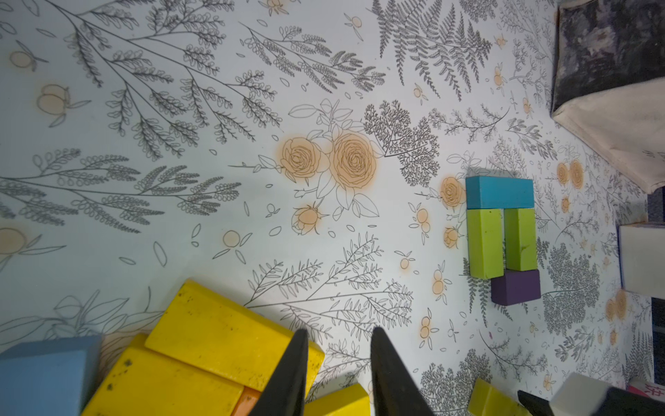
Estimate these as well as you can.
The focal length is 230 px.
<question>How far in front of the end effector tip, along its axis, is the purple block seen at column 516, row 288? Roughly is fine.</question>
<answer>0.11 m</answer>
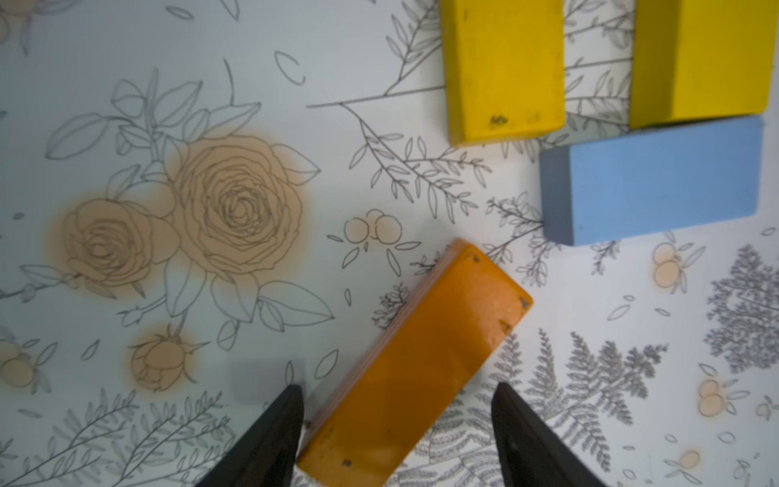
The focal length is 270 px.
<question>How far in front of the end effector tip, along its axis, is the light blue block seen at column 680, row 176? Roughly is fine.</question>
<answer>0.02 m</answer>
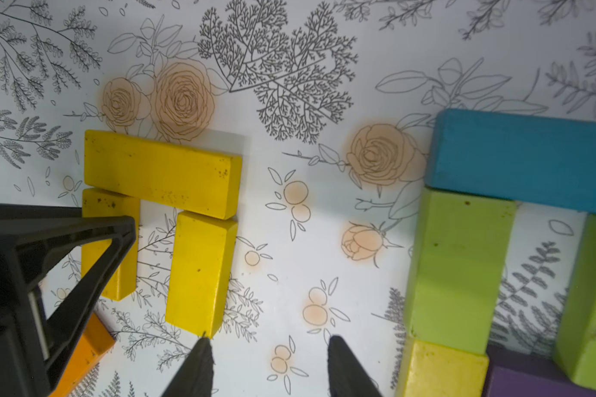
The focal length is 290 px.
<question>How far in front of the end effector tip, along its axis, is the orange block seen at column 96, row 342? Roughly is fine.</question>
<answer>0.06 m</answer>
